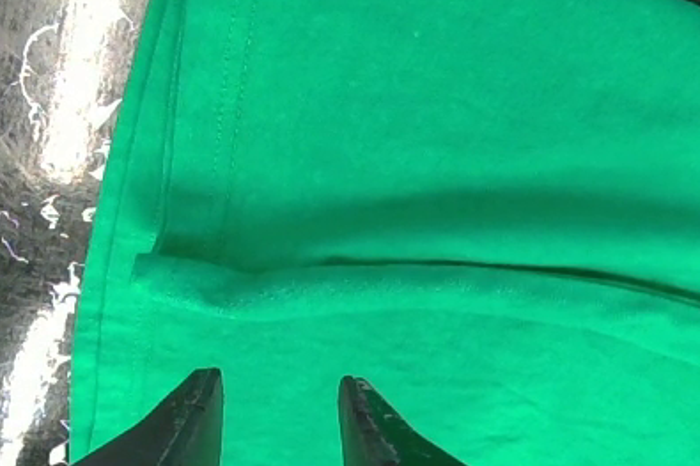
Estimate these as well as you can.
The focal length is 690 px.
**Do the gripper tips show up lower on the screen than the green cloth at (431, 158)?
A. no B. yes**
B.

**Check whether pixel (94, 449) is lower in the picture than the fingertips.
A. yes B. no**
A.

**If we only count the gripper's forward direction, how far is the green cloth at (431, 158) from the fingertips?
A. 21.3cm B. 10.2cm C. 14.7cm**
B.

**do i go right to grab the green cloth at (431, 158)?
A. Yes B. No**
A.

